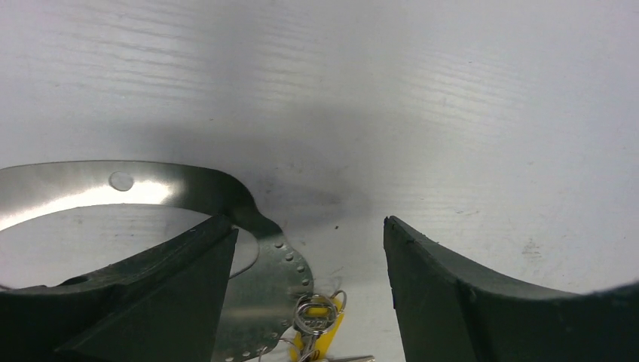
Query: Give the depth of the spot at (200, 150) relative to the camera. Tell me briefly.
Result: Looking through the camera, the spot at (200, 150) is about 13.8 centimeters away.
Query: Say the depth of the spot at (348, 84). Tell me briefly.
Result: The estimated depth of the spot at (348, 84) from the camera is 14.4 centimeters.
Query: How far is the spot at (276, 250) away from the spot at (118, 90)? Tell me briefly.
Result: Between the spot at (276, 250) and the spot at (118, 90), the distance is 9.7 centimeters.
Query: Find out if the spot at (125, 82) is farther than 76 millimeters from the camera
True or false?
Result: True.
